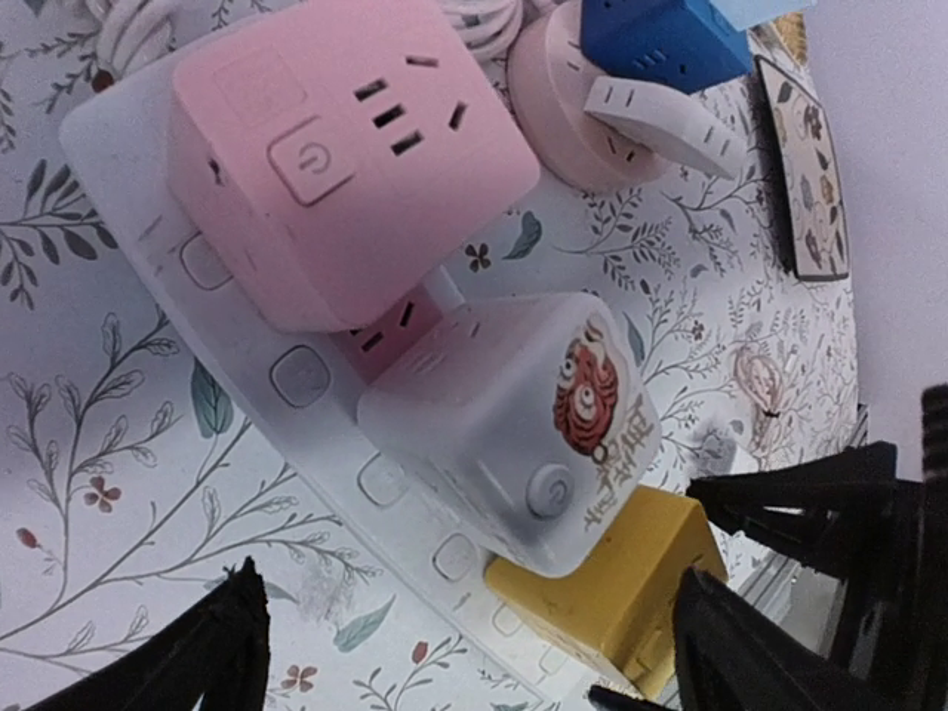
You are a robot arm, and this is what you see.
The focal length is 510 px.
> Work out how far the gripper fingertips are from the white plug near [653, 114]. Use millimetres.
Roughly 168mm.
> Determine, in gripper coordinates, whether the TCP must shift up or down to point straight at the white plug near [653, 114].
The gripper should go up.
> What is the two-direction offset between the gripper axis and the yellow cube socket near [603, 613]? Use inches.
It's 1.5in right and 1.6in down.
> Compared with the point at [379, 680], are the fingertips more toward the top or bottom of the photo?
The fingertips are nearer the top of the photo than the point at [379, 680].
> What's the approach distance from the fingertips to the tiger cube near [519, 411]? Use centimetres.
It's 2.7cm.
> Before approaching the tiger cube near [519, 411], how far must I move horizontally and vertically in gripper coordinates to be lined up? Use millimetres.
Shift 10mm right and 30mm up.
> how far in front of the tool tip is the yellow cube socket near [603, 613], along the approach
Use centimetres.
The yellow cube socket near [603, 613]: 2.4cm.
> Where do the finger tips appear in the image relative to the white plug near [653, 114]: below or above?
In the image, the finger tips are below the white plug near [653, 114].
